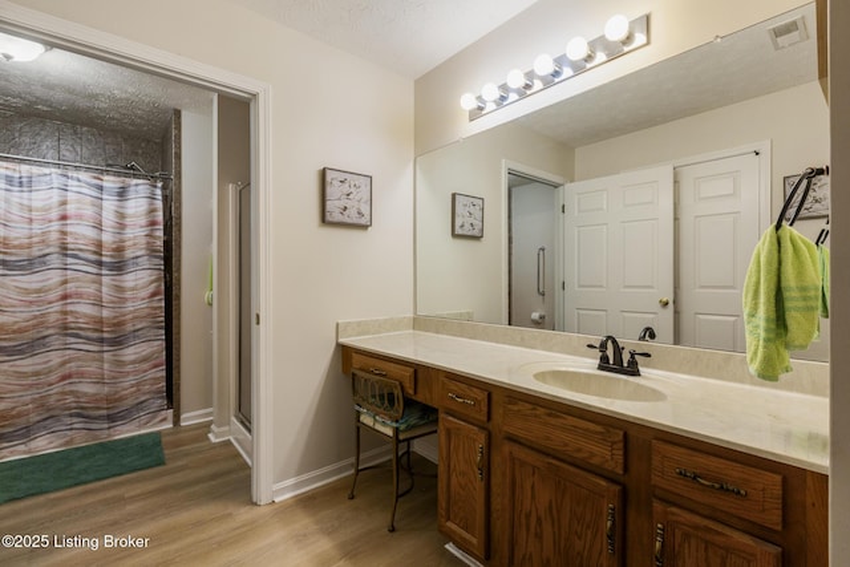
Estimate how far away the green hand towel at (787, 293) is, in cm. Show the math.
Edge pixels: (775, 225), (775, 381)
Real span ≈ 38.6 cm
Apparent span = 381 - 225 = 156 px
Focal length ≈ 390 px
Distance = focal length × real span / apparent span = 390 × 38.6 / 156 = 96.5 cm
